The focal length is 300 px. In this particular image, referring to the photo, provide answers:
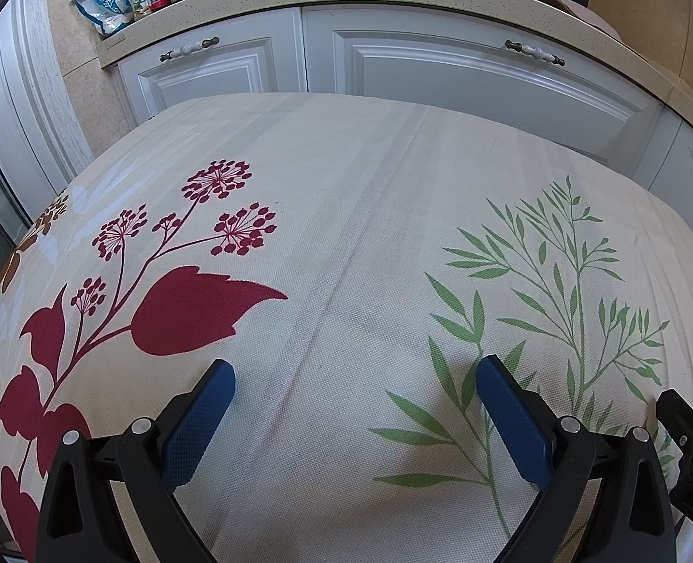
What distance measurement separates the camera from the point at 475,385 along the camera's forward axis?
0.341 ft

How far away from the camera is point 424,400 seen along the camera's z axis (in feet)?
0.335

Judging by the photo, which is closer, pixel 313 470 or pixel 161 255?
pixel 313 470

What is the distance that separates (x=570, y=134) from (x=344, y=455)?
2.207 feet

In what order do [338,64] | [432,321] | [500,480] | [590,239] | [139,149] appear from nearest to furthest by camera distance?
[500,480] → [432,321] → [590,239] → [139,149] → [338,64]

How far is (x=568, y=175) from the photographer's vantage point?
196mm

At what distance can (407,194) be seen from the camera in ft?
0.568

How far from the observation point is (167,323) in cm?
12.5

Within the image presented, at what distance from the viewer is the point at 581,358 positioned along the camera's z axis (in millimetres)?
105

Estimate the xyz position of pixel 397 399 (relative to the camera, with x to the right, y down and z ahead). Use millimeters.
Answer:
(19, 44, 103)

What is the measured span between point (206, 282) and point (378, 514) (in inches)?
5.05

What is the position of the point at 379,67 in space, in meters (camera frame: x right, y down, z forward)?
(0.052, -0.354, 0.397)

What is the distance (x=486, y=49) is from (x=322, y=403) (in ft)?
1.773

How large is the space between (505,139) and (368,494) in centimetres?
28.5

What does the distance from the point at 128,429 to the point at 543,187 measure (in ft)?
0.893

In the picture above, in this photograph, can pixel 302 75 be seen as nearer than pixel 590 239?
No

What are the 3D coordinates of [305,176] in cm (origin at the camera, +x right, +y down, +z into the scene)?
(-2.8, -7.0, 18.9)

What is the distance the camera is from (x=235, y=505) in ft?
0.259

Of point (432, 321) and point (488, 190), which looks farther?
point (488, 190)

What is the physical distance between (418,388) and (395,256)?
0.065 m

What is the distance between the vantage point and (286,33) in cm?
34.0

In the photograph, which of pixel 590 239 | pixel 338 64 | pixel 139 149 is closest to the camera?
pixel 590 239

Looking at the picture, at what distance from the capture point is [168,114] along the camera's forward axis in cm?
31.3
